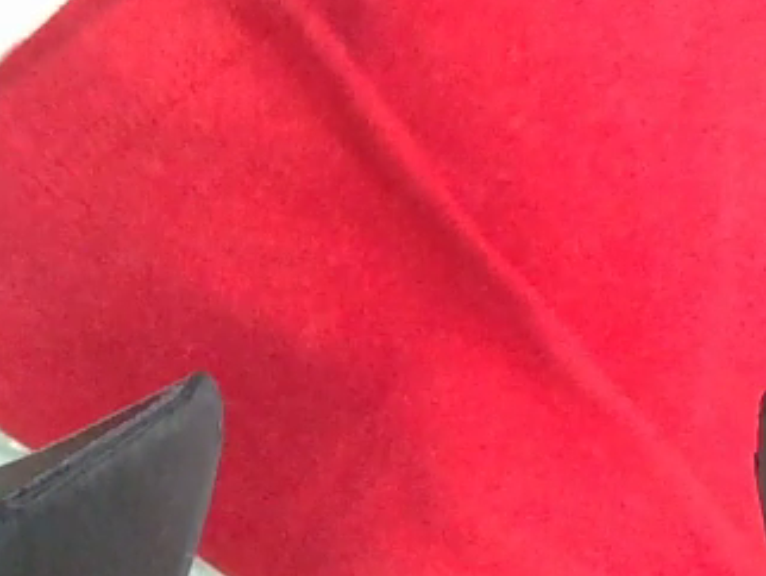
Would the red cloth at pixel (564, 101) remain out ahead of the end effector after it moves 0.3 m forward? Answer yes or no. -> no
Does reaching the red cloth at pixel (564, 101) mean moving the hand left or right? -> To grasp the red cloth at pixel (564, 101), the jaws have to slide right.
